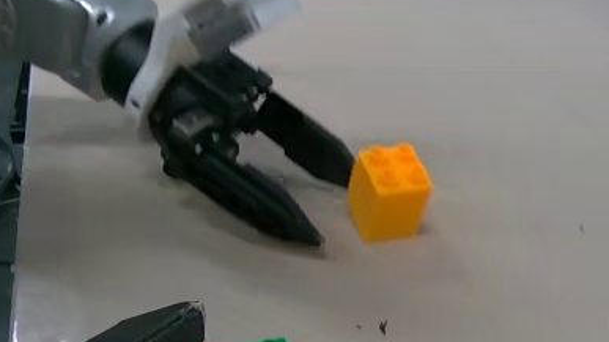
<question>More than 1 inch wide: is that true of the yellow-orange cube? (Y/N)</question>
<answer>Y</answer>
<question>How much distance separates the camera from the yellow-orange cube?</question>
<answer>12 inches</answer>
